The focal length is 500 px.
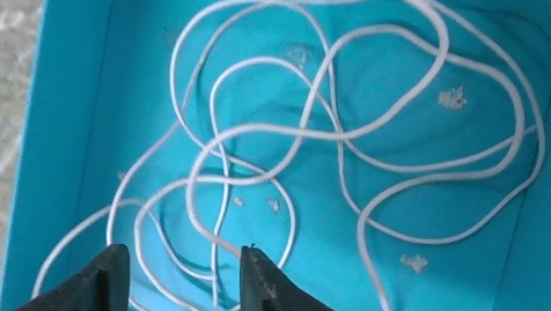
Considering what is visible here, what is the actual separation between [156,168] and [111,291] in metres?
0.115

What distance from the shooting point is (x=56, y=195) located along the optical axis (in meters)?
0.198

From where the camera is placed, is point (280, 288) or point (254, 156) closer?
point (280, 288)

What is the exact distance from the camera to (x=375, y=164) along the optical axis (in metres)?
0.215

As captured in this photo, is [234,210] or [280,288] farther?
[234,210]

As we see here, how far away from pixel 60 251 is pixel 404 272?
0.479 ft

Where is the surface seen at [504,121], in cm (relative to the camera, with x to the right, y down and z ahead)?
(8.8, -1.2, 21.1)

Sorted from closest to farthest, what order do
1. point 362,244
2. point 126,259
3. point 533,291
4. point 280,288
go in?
point 280,288, point 126,259, point 533,291, point 362,244

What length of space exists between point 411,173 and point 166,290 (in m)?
0.117

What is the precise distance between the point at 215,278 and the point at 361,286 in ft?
0.204

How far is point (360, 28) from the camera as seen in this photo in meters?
0.215

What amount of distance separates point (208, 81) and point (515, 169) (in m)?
0.128

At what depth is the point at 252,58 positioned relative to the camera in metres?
0.219

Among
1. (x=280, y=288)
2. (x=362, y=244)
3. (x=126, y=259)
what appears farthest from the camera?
(x=362, y=244)

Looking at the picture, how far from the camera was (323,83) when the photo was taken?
217 millimetres

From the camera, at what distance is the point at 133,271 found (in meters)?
0.223

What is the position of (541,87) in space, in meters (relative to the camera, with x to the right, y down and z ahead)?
(0.100, -0.025, 0.210)

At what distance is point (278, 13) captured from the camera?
21.9cm

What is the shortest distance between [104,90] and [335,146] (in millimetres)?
106

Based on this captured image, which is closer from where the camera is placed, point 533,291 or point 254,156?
point 533,291

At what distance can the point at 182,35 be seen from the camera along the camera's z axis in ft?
0.652

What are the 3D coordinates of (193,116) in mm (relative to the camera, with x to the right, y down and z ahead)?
(-36, -17, 222)

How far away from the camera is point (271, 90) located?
21.9 centimetres
